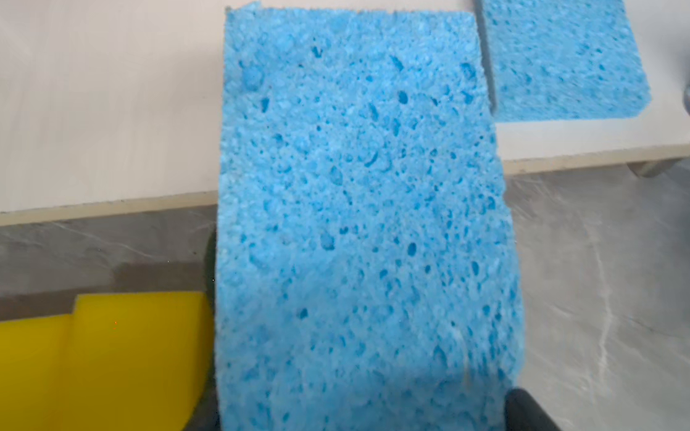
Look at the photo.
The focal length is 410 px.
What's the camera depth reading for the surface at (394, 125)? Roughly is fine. 11 centimetres
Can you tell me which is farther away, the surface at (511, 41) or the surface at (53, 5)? the surface at (53, 5)
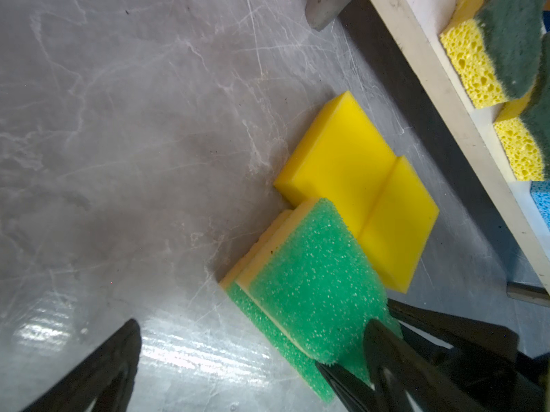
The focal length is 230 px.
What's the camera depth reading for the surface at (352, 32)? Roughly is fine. 22 centimetres
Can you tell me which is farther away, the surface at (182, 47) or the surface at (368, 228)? the surface at (368, 228)
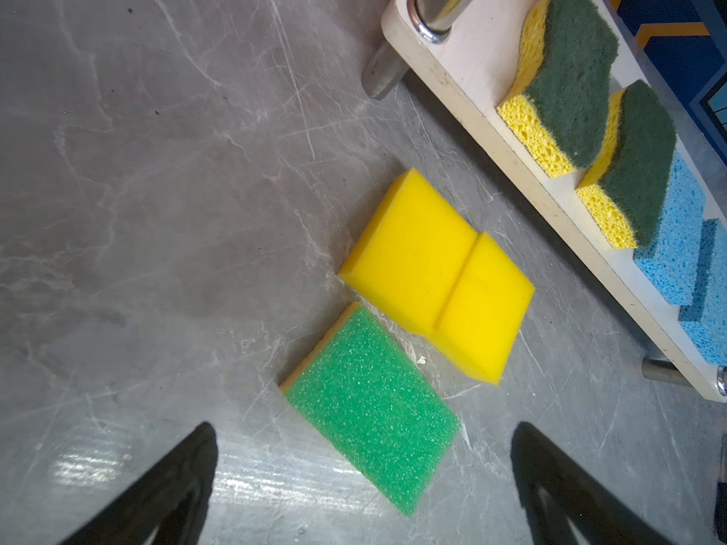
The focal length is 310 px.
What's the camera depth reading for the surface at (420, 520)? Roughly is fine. 23 centimetres
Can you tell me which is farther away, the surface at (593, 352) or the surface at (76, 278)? the surface at (593, 352)
